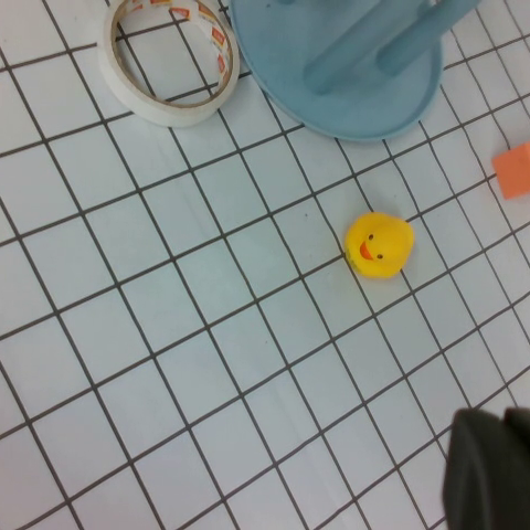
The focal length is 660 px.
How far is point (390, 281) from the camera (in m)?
0.49
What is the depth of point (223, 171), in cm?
44.9
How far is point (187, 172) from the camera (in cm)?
43.7
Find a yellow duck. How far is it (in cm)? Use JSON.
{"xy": [380, 240], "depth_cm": 44.6}
